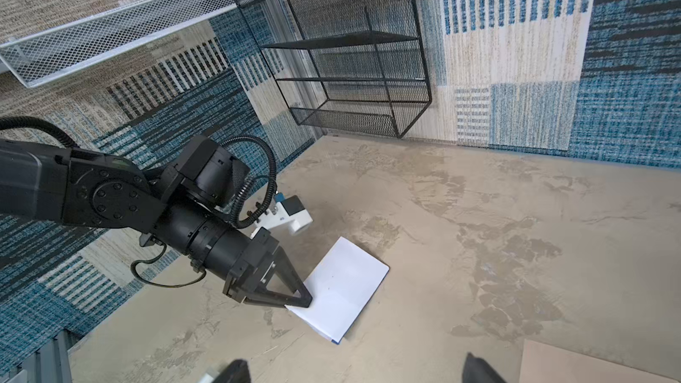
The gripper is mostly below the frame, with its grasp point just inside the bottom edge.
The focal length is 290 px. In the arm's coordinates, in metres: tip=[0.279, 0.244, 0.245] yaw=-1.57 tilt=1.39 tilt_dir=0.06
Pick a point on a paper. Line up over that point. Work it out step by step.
Paper: pixel (343, 281)
Going straight down, the gripper lands: below the image
Gap right in the image ≈ -0.081 m
Gap up in the image ≈ 0.221 m
Image right, in the arm's axes = (cos(yaw), sin(yaw)) = (cos(-1.57), sin(-1.57)) = (0.001, -1.000)
Image up, in the arm's axes = (-sin(yaw), cos(yaw)) = (1.000, 0.001)
Move = gap right × image right + gap up × image up = -0.081 × (0.001, -1.000) + 0.221 × (1.000, 0.001) = (0.221, 0.081) m
New position = tip + move = (0.279, 0.244) + (0.221, 0.081) = (0.500, 0.325) m
Distance to move = √(0.221² + 0.081²) = 0.235 m
Lined up to begin with (within 0.02 m)? 0.235 ≥ 0.02, so no
